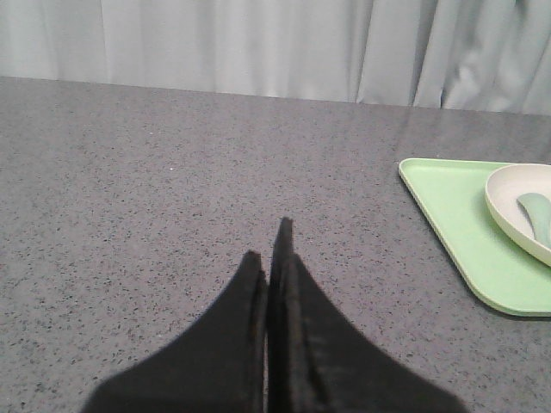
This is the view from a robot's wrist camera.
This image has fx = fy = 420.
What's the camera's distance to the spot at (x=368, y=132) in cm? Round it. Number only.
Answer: 67
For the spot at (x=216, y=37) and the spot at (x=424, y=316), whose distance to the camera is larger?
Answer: spot at (x=216, y=37)
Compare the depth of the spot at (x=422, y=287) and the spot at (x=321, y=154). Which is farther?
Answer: spot at (x=321, y=154)
